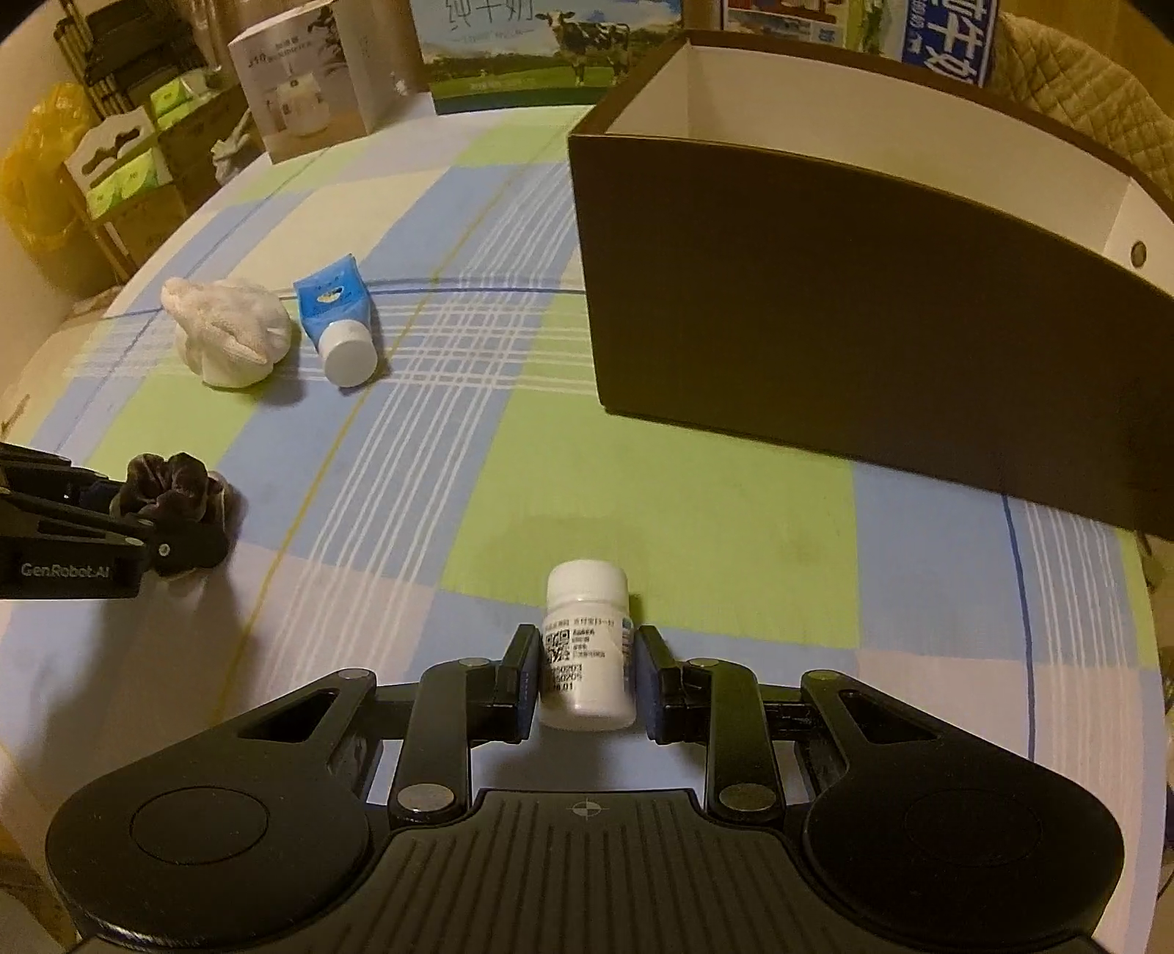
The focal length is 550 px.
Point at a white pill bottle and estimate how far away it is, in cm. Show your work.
Position in the image: (585, 627)
Opposite edges: (543, 645), (630, 645)
Size in pixels = 630 - 543 = 87 px
Physical size ≈ 2.2 cm
Distance = focal length · physical size / size in pixels = 550 · 2.2 / 87 = 13.9 cm
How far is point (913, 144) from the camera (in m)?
0.256
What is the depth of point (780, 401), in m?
0.190
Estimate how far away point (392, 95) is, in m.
0.517
